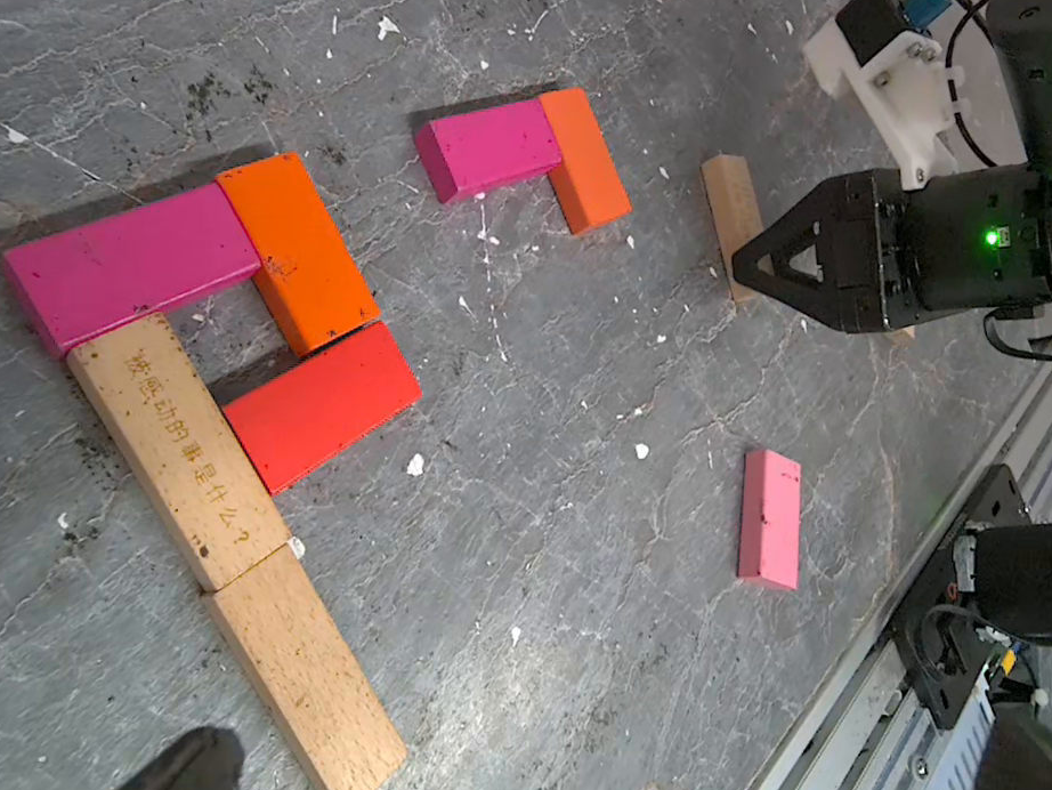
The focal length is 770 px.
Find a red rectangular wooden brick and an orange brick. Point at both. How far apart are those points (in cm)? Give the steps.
Red rectangular wooden brick: at (292, 421), depth ~ 23.6 cm
Orange brick: at (315, 288), depth ~ 25.1 cm
Gap across the image ~ 4.0 cm
Depth gap = 25.1 - 23.6 = 1.5 cm
Distance = sqrt(gap across the image**2 + depth gap**2) = sqrt(4.0**2 + 1.5**2) = 4.3 cm
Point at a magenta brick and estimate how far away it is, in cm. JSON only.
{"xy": [148, 259], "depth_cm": 22.1}
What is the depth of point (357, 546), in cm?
25.5
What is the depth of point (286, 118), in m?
0.272
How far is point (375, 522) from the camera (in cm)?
26.1
